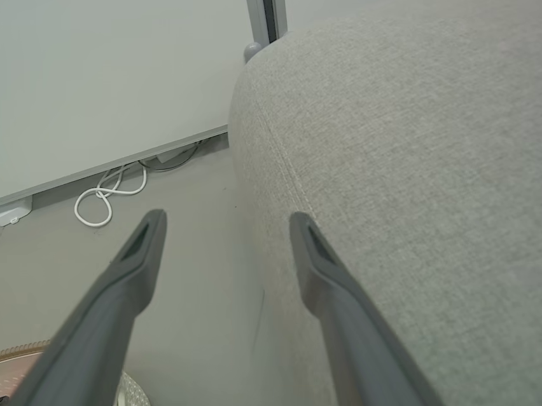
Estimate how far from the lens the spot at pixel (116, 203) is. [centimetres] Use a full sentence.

Seen from the camera, the spot at pixel (116, 203) lies at a depth of 72.8 centimetres.

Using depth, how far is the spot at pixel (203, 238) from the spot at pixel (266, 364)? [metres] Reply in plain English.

Straight-line distance, the spot at pixel (203, 238) to the spot at pixel (266, 364): 0.269 metres.

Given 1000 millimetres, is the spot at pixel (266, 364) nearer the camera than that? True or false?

true

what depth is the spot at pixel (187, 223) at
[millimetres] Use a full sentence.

In this image, the depth of the spot at pixel (187, 223) is roughly 652 millimetres.

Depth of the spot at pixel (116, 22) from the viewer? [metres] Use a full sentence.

The camera is separated from the spot at pixel (116, 22) by 0.524 metres.

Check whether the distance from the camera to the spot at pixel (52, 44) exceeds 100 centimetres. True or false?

false

